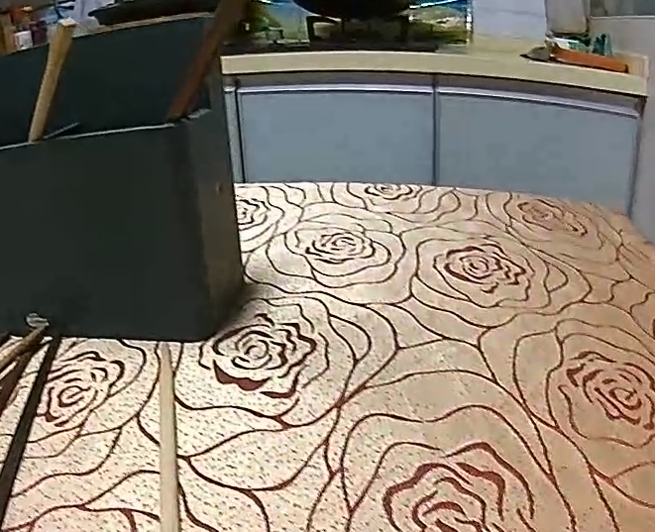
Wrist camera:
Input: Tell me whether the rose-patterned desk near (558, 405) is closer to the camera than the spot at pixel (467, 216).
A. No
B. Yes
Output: B.
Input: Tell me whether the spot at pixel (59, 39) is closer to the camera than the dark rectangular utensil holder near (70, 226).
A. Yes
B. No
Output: A.
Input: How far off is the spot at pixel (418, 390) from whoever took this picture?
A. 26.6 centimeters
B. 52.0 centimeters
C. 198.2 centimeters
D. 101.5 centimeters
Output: A.
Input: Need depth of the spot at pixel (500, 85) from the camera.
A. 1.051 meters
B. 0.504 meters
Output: A.
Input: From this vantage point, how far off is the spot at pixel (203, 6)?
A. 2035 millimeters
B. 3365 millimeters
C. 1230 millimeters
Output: C.
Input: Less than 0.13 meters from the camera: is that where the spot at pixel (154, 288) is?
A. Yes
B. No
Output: B.
